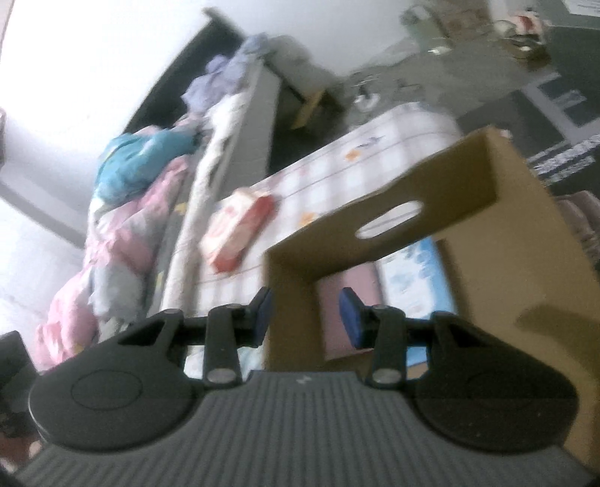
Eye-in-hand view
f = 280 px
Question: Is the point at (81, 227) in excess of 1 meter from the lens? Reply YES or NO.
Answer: YES

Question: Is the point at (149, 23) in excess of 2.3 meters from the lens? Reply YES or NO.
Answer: NO

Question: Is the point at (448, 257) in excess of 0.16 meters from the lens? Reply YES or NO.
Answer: YES

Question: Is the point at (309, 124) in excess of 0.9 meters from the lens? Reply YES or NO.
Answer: YES

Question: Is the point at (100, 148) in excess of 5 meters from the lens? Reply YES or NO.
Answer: NO

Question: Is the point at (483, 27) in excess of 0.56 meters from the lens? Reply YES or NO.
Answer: YES

